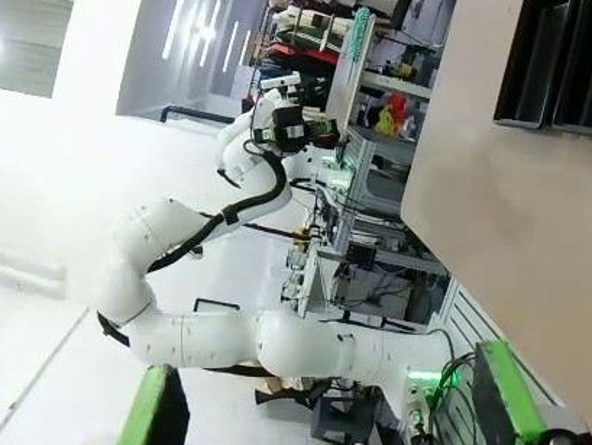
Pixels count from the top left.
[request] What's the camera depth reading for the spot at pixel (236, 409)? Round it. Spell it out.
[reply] Three hundred eighty-six centimetres
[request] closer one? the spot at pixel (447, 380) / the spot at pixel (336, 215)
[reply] The spot at pixel (447, 380)
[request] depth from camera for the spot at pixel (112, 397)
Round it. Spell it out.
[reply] Three hundred fifty-three centimetres
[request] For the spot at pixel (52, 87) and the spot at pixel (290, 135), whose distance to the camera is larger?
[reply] The spot at pixel (52, 87)
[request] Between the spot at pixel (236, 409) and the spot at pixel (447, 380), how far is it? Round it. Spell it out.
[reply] Three hundred twenty-two centimetres
